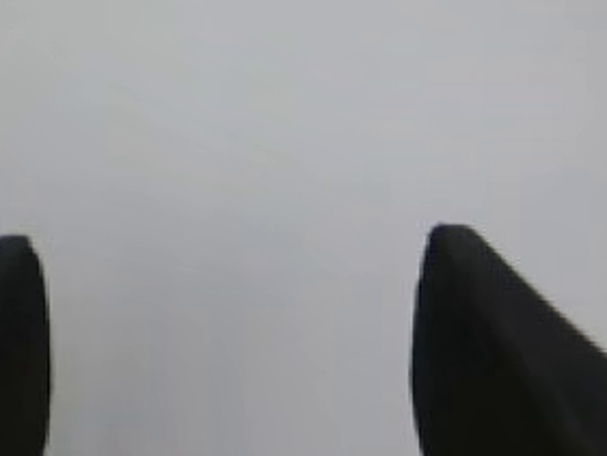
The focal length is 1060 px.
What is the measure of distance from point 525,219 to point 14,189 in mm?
191

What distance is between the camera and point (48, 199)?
39.0cm

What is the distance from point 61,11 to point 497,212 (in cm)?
19.7

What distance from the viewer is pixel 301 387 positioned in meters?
0.364

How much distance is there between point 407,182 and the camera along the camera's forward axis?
0.407 m

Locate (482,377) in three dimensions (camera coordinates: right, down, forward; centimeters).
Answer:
(1.6, 1.4, 10.1)

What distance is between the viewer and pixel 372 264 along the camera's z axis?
389mm

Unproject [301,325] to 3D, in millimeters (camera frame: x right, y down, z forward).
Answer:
(-1, 33, 374)

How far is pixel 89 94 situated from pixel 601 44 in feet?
0.706

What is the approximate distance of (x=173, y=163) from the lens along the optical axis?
403 millimetres

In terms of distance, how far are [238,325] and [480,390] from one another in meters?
0.274

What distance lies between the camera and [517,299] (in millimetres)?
103

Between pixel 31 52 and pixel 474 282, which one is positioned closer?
pixel 474 282

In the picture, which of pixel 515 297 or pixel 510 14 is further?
pixel 510 14

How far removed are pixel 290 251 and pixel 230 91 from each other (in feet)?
0.248

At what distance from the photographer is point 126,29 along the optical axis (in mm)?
434

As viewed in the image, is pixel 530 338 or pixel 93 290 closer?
pixel 530 338

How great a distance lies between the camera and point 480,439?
0.102 meters

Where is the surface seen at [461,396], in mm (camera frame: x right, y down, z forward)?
(15, 16, 108)

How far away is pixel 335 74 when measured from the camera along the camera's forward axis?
431mm

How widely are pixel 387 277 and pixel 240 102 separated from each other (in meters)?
0.093
